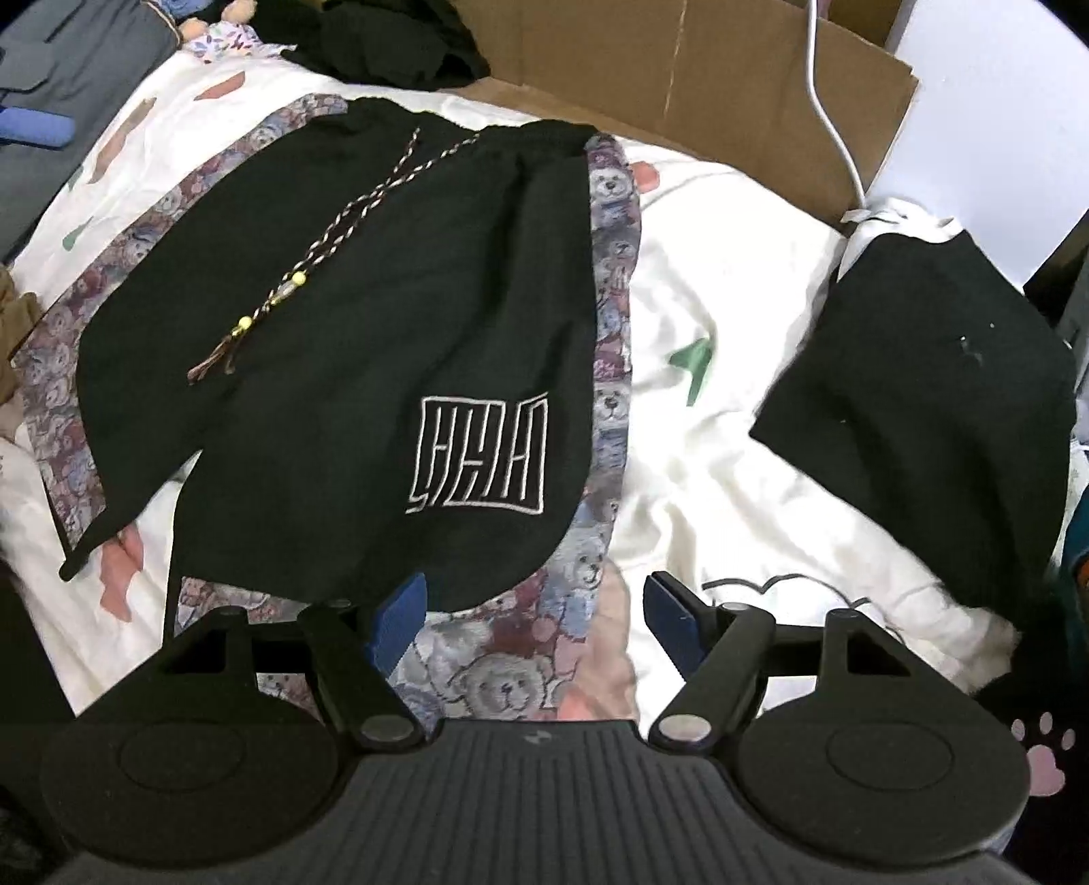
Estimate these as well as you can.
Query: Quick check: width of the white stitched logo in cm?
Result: It's about 7.7 centimetres across.
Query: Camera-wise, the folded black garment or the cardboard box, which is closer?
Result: the folded black garment
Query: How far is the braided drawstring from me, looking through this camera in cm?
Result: Roughly 35.5 centimetres from the viewpoint.
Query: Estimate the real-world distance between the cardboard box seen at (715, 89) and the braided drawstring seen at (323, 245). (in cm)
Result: They're about 40.7 centimetres apart.
